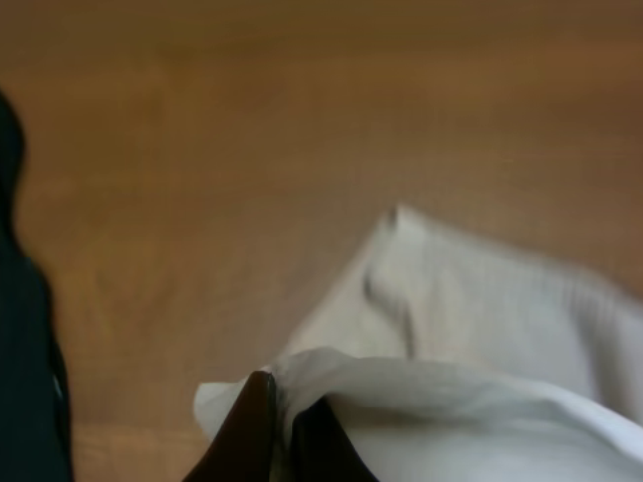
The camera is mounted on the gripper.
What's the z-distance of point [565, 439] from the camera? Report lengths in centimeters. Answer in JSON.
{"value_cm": 28.3}
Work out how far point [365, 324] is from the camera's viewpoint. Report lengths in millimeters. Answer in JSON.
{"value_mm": 340}
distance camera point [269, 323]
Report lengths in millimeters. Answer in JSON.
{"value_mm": 341}
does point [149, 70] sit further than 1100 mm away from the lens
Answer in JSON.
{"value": false}
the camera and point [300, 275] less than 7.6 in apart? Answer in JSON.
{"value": false}
